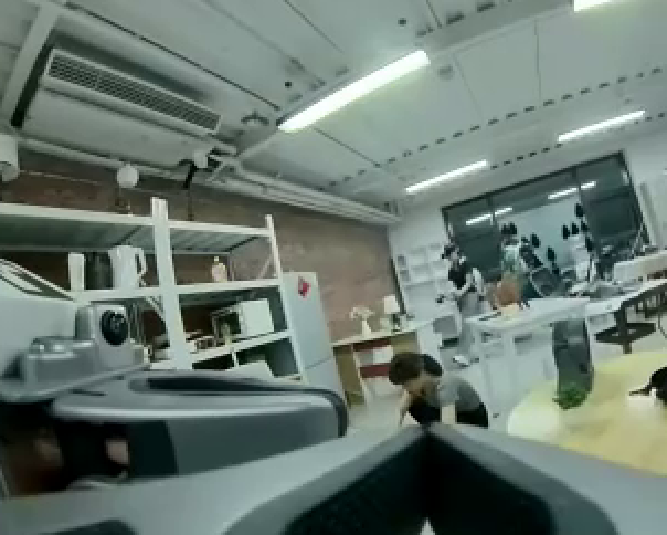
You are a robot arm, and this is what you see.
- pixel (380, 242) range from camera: 582.9 centimetres
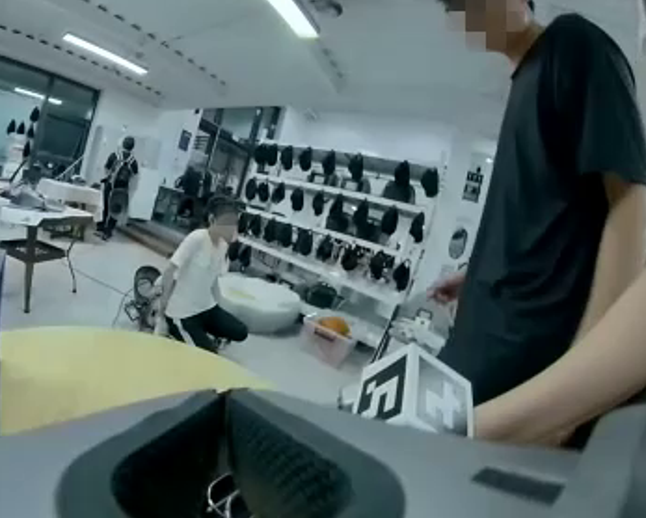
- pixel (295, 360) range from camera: 217.1 centimetres
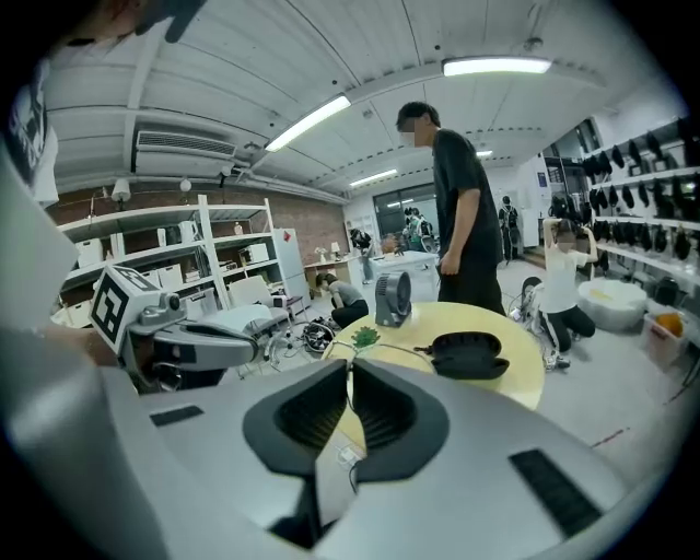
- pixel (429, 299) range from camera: 229.1 centimetres
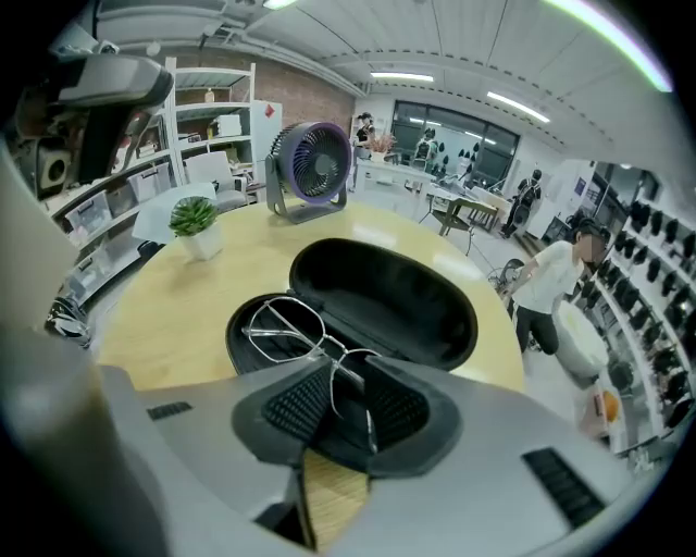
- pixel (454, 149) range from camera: 322.5 centimetres
